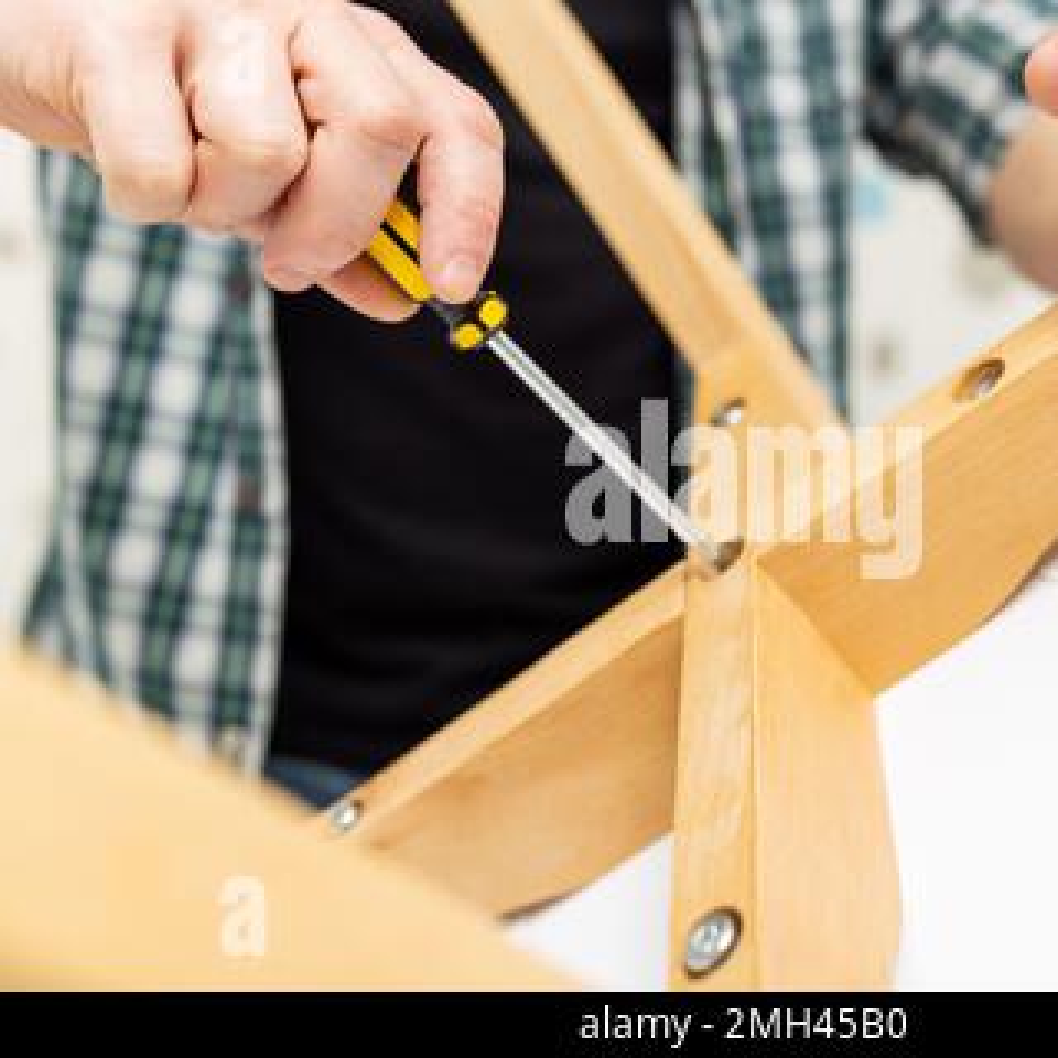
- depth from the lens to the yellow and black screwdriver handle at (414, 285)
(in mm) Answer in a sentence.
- The yellow and black screwdriver handle at (414, 285) appears at a camera distance of 618 mm.
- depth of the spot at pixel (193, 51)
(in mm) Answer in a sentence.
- The spot at pixel (193, 51) appears at a camera distance of 595 mm.
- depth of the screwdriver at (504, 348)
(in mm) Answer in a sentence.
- The screwdriver at (504, 348) appears at a camera distance of 629 mm.
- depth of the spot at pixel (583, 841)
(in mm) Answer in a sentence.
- The spot at pixel (583, 841) appears at a camera distance of 641 mm.
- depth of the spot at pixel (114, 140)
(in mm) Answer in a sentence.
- The spot at pixel (114, 140) appears at a camera distance of 579 mm.
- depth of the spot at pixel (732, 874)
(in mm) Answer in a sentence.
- The spot at pixel (732, 874) appears at a camera distance of 545 mm.
